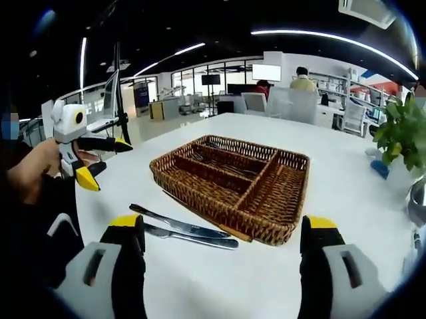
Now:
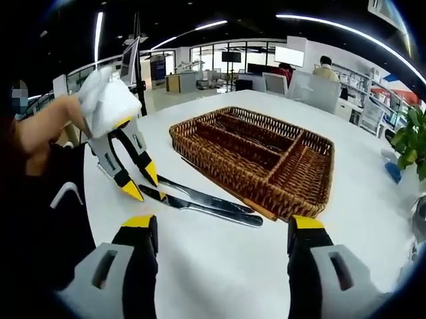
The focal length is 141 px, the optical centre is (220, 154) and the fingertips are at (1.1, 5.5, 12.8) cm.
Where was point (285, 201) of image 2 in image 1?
[255, 224]
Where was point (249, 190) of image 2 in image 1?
[223, 217]
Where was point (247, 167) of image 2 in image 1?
[223, 195]
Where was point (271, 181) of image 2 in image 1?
[243, 207]
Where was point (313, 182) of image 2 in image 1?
[289, 200]
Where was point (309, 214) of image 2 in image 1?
[280, 233]
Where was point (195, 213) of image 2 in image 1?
[177, 240]
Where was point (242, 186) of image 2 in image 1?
[216, 214]
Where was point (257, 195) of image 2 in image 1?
[231, 221]
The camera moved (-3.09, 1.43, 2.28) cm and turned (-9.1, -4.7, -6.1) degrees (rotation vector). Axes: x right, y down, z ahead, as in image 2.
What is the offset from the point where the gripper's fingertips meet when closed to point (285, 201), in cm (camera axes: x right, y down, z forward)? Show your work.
Same point in image 1: (255, 224)
Lens distortion: too large to triangulate
Depth ≈ 16.5 cm
Right of the camera ≈ 8.6 cm
Down from the camera ≈ 6.1 cm
From the fingertips = (right, down, depth) − fingertips = (8.6, 6.1, 16.5) − (1.1, 5.5, 12.8) = (7.5, 0.6, 3.7) cm
Between the fingers? no
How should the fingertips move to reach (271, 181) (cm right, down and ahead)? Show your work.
Same point in image 1: (243, 207)
Lens distortion: too large to triangulate
Depth ≈ 21.6 cm
Right of the camera ≈ 8.3 cm
Down from the camera ≈ 4.4 cm
From the fingertips = (right, down, depth) − fingertips = (8.3, 4.4, 21.6) − (1.1, 5.5, 12.8) = (7.2, -1.1, 8.8) cm
Between the fingers? no
